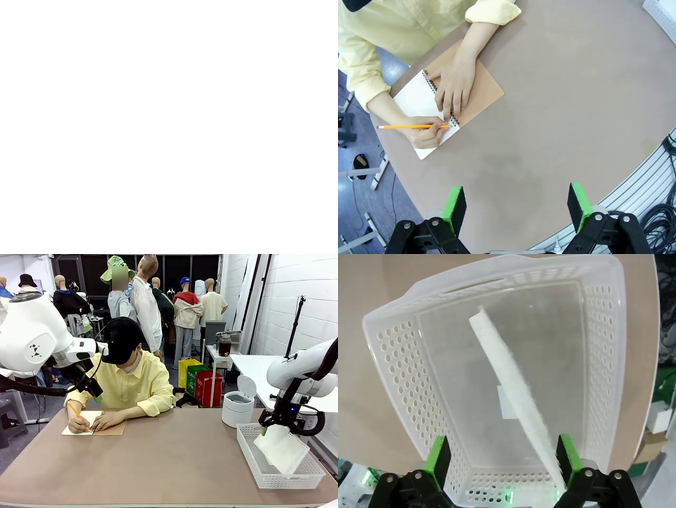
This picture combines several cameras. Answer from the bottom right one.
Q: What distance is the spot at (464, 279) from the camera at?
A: 11 cm
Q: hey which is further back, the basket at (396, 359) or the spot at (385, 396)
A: the spot at (385, 396)
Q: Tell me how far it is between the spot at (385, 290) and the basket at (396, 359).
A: 10 cm
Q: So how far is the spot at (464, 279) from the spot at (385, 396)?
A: 24 cm
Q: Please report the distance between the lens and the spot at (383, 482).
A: 8 cm
